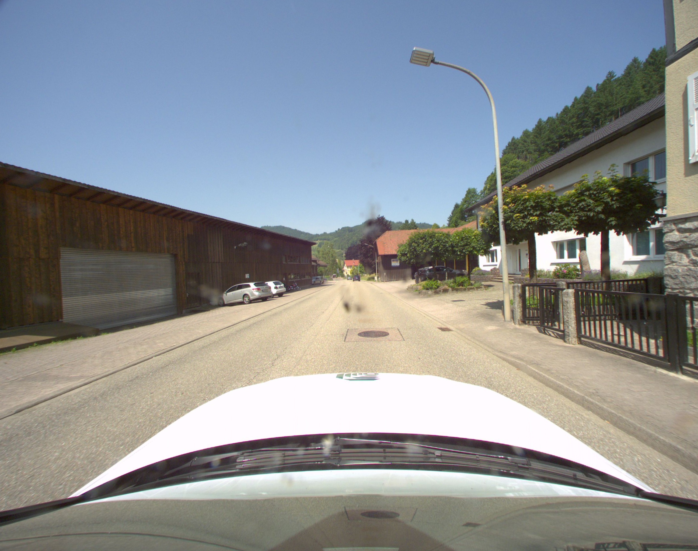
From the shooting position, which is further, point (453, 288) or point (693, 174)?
point (453, 288)

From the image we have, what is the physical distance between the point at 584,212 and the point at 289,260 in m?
32.9

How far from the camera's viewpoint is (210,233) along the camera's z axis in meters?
21.6

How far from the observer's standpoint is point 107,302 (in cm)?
1435

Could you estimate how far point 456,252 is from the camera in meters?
15.6

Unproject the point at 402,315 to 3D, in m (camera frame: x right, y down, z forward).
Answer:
(1.79, 1.52, 9.61)

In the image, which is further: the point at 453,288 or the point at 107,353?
the point at 453,288

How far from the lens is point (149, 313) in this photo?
54.7 ft

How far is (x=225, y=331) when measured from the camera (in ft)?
27.2

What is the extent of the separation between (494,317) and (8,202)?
62.3ft

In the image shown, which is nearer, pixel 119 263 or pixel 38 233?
pixel 38 233

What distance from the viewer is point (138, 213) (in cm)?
1584

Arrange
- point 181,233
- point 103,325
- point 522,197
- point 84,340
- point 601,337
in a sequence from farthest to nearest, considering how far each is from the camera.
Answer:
point 181,233, point 103,325, point 84,340, point 522,197, point 601,337

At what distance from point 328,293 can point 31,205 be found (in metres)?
18.1

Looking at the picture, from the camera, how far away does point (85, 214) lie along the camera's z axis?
43.5 ft

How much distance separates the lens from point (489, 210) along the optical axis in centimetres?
754

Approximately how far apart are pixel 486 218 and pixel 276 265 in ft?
91.8

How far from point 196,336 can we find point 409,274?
3922cm

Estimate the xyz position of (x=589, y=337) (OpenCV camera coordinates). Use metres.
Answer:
(4.28, 1.14, 4.75)

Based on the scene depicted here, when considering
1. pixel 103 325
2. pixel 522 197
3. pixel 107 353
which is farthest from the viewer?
pixel 103 325

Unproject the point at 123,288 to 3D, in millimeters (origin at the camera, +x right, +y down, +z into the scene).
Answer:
(-13433, 846, 15215)

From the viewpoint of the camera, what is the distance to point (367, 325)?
7902mm

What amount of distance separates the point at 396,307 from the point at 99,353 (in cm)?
994
